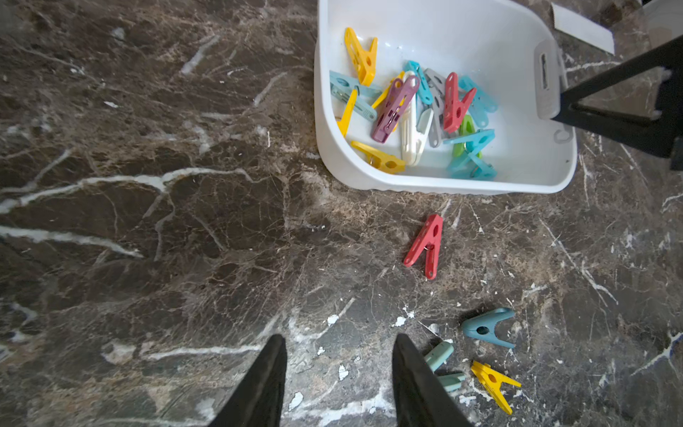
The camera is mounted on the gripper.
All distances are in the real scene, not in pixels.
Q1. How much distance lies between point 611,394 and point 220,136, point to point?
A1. 51.4 cm

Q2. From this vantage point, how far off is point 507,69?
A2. 26.2 cm

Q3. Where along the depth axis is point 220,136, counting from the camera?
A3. 18.1 cm

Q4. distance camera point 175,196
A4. 16.6 cm

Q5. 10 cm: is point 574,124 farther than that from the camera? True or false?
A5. true

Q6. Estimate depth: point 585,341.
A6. 29.0 cm

